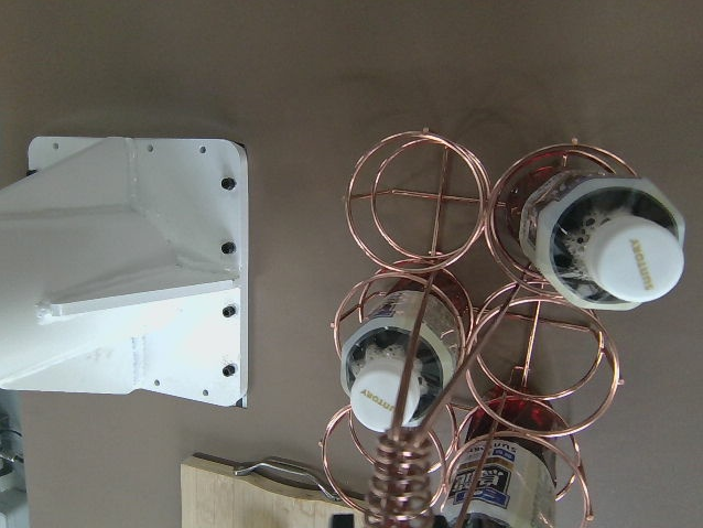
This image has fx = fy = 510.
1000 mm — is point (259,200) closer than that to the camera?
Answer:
Yes
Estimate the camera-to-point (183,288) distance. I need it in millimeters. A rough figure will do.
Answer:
441
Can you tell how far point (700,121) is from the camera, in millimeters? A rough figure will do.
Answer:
353
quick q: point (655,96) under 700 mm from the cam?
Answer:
Yes
